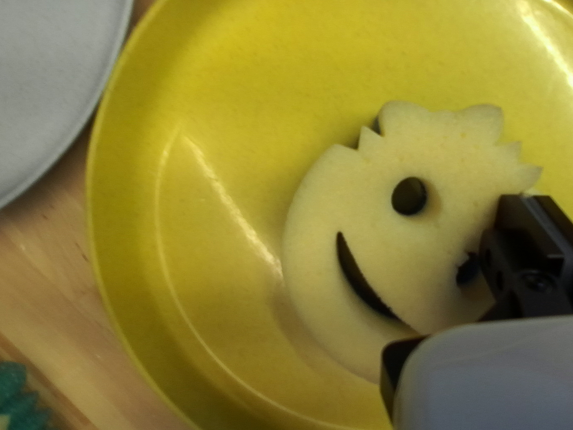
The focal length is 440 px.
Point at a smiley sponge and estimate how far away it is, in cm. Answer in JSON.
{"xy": [373, 189], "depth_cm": 15.6}
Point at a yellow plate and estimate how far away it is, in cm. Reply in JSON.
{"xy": [217, 107], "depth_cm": 18.3}
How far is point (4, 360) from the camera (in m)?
0.205
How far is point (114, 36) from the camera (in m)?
0.175
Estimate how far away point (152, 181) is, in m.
0.187
